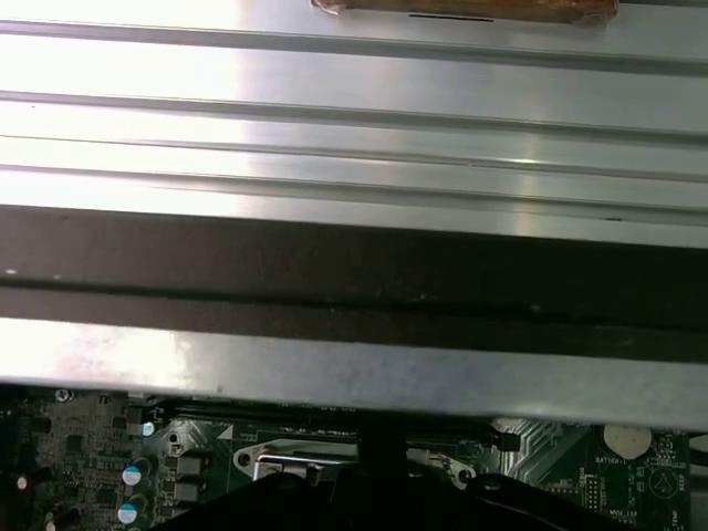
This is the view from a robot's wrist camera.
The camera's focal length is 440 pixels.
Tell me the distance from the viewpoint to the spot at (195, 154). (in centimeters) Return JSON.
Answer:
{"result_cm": 22.8}
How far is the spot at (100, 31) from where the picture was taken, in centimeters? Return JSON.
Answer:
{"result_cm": 23.2}
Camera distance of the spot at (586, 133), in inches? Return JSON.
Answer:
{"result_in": 9.0}
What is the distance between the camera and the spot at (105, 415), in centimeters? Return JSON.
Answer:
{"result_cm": 18.9}
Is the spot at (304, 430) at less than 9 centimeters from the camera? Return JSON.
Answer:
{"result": false}
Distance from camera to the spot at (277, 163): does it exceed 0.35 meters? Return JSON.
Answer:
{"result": false}
